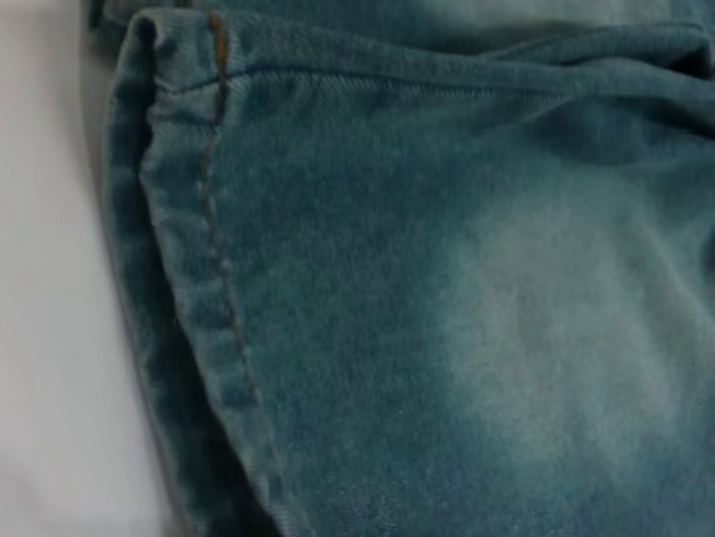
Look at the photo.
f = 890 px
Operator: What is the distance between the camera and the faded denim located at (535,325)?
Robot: around 26.1 centimeters
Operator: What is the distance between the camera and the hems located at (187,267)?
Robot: around 17.8 centimeters
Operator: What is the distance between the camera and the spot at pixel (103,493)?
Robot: around 16.2 centimeters
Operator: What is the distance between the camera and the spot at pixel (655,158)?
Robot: around 31.2 centimeters
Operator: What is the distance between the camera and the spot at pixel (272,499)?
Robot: around 18.2 centimeters
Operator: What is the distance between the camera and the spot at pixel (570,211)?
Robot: around 28.3 centimeters
